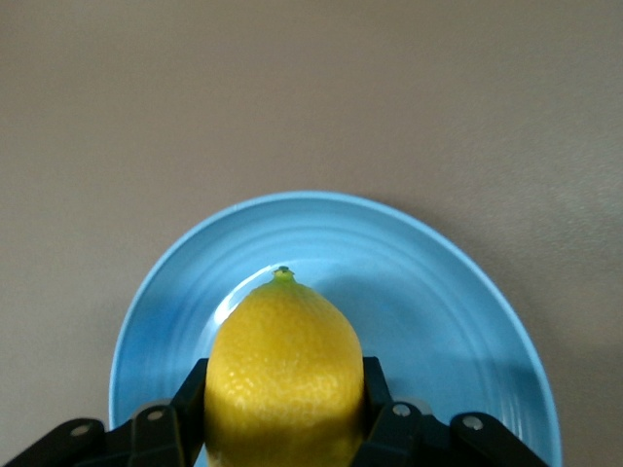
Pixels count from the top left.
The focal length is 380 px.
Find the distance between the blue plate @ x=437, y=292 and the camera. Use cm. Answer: 15.5cm or so.
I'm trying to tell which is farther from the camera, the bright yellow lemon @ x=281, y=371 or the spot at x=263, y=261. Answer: That's the spot at x=263, y=261.
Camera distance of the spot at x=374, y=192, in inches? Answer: The camera is 7.1in from the spot at x=374, y=192.
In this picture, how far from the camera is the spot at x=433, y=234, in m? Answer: It's 0.148m away.
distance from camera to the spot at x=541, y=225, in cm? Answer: That's 16.0cm.
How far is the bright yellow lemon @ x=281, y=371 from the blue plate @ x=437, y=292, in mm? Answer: About 74mm apart.
